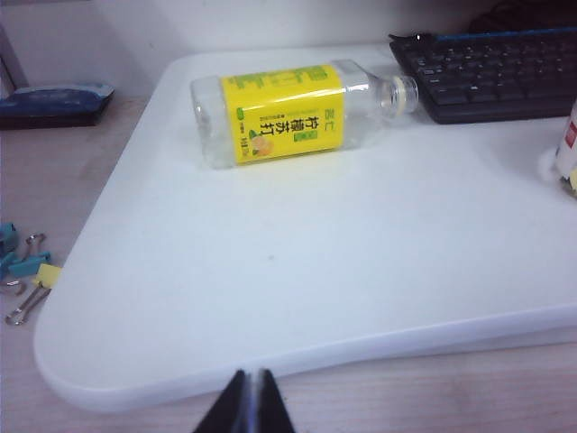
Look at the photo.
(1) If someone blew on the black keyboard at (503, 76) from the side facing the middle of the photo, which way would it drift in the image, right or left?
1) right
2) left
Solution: 1)
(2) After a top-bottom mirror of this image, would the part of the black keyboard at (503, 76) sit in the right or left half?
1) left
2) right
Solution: 2)
